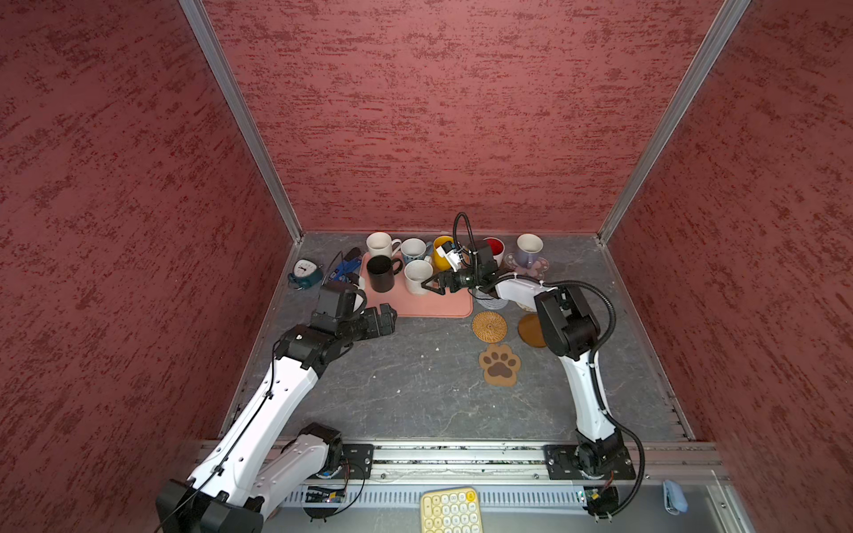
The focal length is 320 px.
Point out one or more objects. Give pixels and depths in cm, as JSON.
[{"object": "woven rattan coaster", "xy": [489, 327], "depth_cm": 98.4}, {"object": "lavender mug", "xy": [528, 247], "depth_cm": 113.3}, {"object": "brown paw print coaster", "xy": [500, 366], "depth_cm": 91.2}, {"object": "yellow keypad", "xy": [455, 506], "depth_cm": 69.0}, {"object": "aluminium rail frame", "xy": [372, 479], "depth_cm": 74.5}, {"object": "green tape measure", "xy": [306, 273], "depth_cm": 106.3}]
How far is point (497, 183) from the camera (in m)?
1.087
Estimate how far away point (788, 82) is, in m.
0.616
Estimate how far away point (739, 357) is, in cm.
71.6
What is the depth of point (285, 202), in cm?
114.7
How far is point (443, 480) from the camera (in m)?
0.745
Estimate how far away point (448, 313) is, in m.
1.015
